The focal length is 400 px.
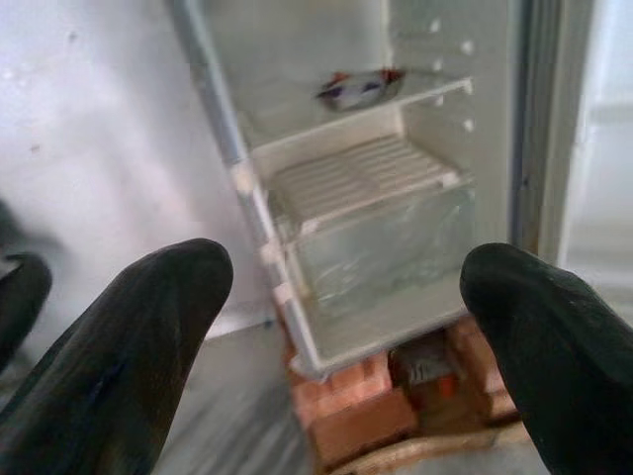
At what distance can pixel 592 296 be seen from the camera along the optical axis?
0.229ft

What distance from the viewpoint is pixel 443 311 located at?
2.536 ft

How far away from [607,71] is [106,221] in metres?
0.945

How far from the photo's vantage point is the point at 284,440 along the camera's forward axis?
0.889m

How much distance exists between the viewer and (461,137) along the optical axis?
0.690 metres

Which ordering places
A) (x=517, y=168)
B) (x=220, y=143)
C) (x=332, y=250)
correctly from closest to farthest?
(x=220, y=143) → (x=517, y=168) → (x=332, y=250)

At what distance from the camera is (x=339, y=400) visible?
0.794 meters

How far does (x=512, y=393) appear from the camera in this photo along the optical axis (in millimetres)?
86

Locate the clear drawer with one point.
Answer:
(381, 248)

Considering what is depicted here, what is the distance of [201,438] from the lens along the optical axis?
3.066 feet

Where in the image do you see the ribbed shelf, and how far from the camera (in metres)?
(361,178), 0.748 metres

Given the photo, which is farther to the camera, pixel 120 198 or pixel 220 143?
pixel 120 198

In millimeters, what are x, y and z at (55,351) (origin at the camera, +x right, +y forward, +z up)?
(-39, 60, -17)

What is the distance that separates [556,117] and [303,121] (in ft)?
1.091

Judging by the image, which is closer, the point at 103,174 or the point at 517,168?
the point at 517,168

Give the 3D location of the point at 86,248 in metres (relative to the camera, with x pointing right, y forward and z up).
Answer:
(-0.543, 0.940, -0.027)

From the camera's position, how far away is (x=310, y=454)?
85.0cm

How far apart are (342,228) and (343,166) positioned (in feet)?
0.623

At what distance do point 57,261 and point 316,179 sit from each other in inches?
25.44
